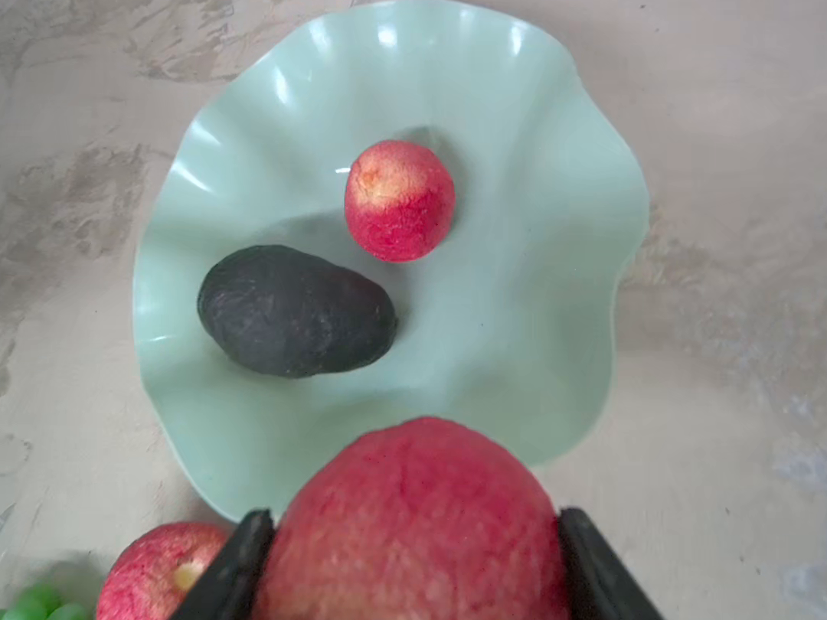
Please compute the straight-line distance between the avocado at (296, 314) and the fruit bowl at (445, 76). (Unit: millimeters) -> Estimated: 127 millimeters.
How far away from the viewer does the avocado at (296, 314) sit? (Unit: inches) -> Its depth is about 8.8 inches.
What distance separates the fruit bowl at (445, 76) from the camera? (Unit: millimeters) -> About 251 millimeters from the camera.
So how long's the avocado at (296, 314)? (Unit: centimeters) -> 8.7 centimeters, roughly.
